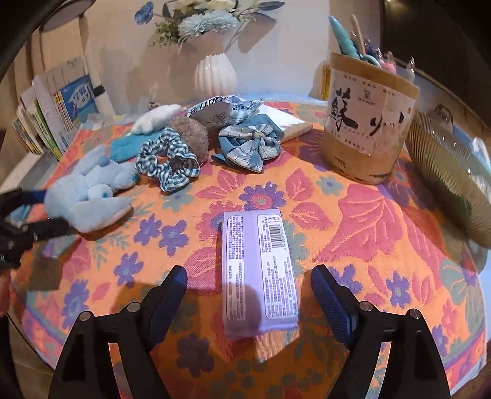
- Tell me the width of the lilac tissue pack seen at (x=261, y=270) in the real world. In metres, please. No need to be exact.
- Approximately 0.04 m.
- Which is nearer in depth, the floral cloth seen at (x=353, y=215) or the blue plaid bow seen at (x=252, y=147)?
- It looks like the floral cloth is nearer.
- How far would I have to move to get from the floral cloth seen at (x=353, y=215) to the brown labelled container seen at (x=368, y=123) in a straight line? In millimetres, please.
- Roughly 83 mm.
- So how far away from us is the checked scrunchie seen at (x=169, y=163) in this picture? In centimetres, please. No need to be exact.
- About 17 cm from the camera.
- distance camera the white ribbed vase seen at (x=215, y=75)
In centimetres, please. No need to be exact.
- Roughly 28 cm from the viewpoint.
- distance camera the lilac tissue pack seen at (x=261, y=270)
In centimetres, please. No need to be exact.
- 10 cm or so.
